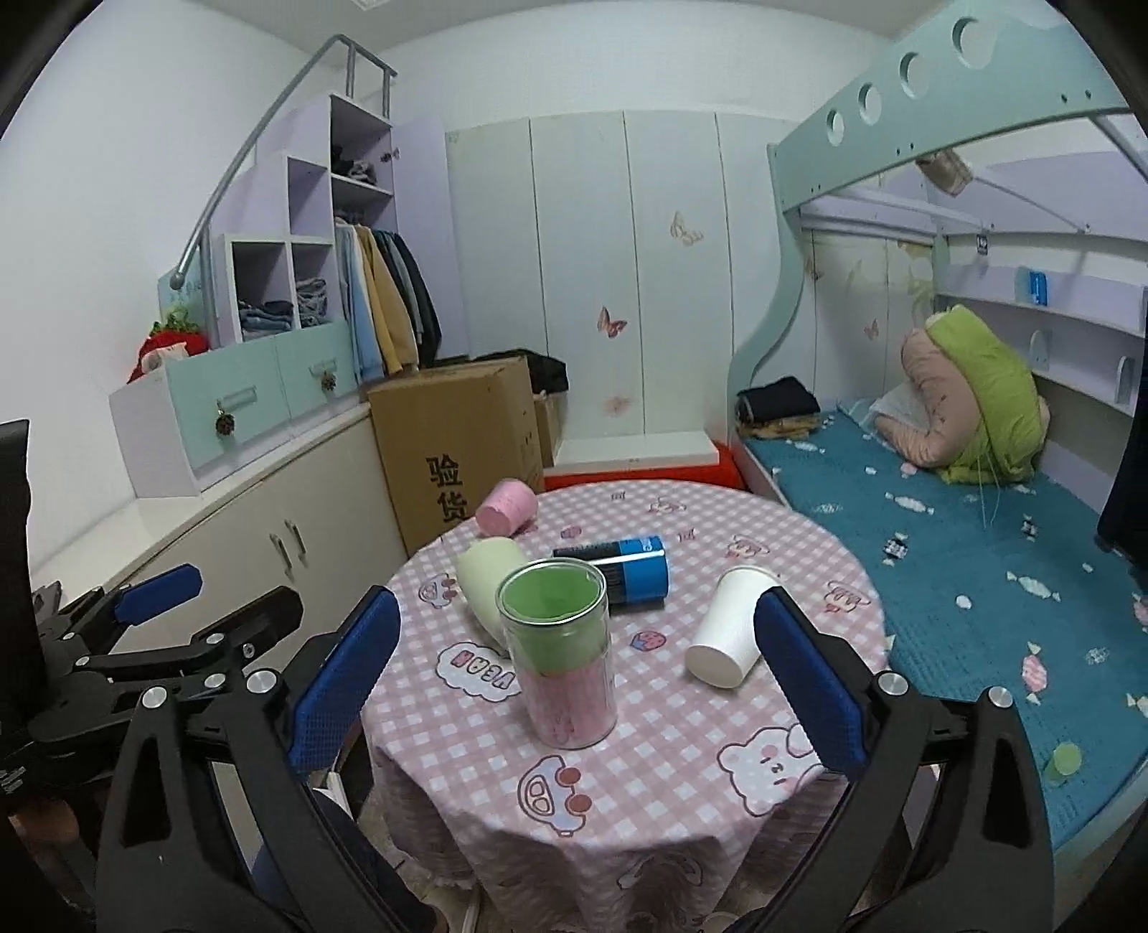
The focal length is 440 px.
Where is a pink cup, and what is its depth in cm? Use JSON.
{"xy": [511, 503], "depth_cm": 58.2}
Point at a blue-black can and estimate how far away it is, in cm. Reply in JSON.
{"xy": [636, 568], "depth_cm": 40.4}
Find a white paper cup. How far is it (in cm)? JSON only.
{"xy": [723, 652], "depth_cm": 29.2}
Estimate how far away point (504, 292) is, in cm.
175.1
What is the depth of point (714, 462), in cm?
157.4
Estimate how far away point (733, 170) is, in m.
1.46
